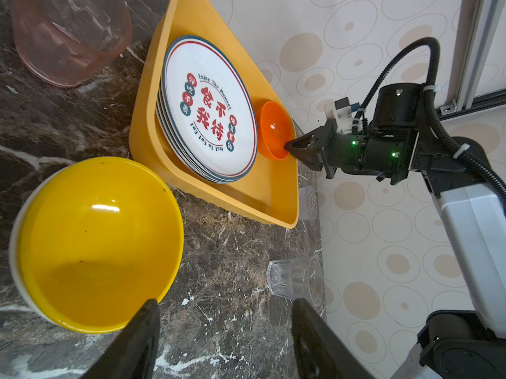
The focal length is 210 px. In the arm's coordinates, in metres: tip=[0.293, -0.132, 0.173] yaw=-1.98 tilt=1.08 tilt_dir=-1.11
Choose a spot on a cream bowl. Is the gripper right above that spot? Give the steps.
Cream bowl: at (15, 250)
Spot straight below the gripper: (106, 287)
Offset right in the picture ≈ -0.059 m
Offset up in the picture ≈ 0.027 m
Picture right, in the arm's axes = (cos(yaw), sin(yaw)) = (cos(-1.98), sin(-1.98)) = (-0.398, -0.917)
Picture up, in the arm's axes = (-sin(yaw), cos(yaw)) = (0.917, -0.398)
Move = offset right · picture right + offset up · picture up = -0.059 · (-0.398, -0.917) + 0.027 · (0.917, -0.398) = (0.048, 0.043) m
New position = tip + move = (0.293, -0.132) + (0.048, 0.043) = (0.341, -0.089) m
Distance to move = √(0.048² + 0.043²) = 0.064 m
Lined up (within 0.02 m)? 0.064 ≥ 0.02, so no
